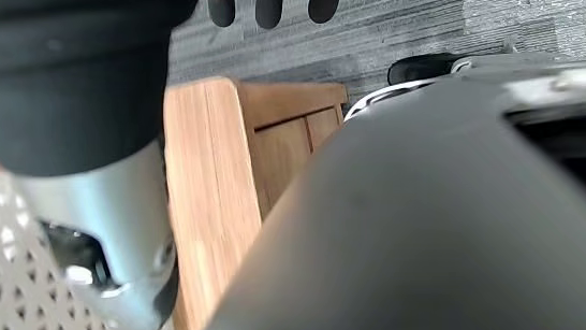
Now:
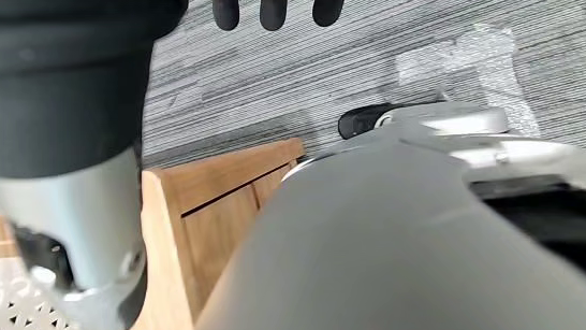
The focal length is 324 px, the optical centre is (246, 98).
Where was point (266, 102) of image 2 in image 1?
[312, 45]
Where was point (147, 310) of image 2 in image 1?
[216, 214]
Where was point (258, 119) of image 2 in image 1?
[301, 62]
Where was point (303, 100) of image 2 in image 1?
[352, 44]
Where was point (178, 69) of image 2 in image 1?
hidden
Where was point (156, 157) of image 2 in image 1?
hidden
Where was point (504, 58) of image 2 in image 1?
out of view
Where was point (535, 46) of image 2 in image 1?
out of view
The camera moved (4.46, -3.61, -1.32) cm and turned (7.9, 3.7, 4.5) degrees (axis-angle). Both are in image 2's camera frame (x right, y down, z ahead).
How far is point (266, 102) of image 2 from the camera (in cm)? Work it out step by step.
In image 1: (312, 45)
Lens distortion: small
Corrected for the turn = (312, 45) rotated by (-7.9, -3.7, -4.5) degrees = (287, 86)
Disparity in x = 287 - 266 = 21 px
Pixels from centre = 287 - 246 = 41 px
Depth = (focal length * move right - pixels from centre * move ahead) / disparity = (324 * 4.46 - 41 * (-1.32)) / 21 = (1445.04 - (-54.12)) / 21 = 1499.16 / 21 = 71.4 cm
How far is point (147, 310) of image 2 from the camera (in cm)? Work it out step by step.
In image 1: (216, 214)
Lens distortion: small
Corrected for the turn = (216, 214) rotated by (-7.9, -3.7, -4.5) degrees = (204, 272)
Disparity in x = 204 - 147 = 57 px
Pixels from centre = 204 - 246 = -42 px
Depth = (focal length * move right - pixels from centre * move ahead) / disparity = (324 * 4.46 - (-42) * (-1.32)) / 57 = (1445.04 - 55.44) / 57 = 1389.6 / 57 = 24.4 cm
